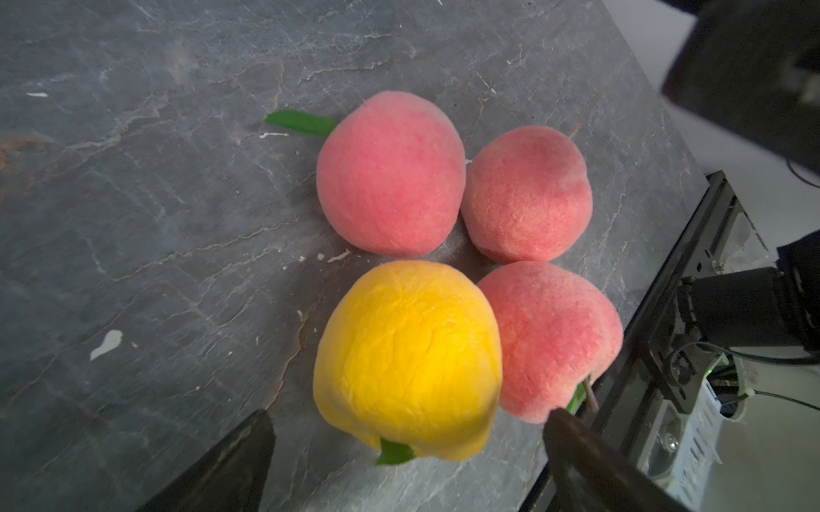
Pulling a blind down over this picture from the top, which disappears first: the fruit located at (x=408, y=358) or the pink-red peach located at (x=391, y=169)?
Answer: the pink-red peach
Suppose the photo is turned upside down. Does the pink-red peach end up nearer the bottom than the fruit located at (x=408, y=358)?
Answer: yes
